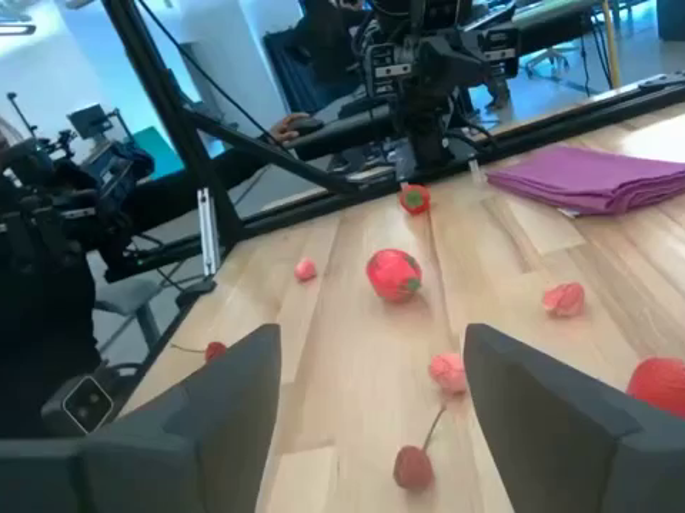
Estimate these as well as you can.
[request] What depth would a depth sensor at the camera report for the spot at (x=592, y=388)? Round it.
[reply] 3in.
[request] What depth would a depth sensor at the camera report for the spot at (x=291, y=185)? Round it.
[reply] 39in.
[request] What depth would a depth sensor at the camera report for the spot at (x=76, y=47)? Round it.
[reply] 167in.
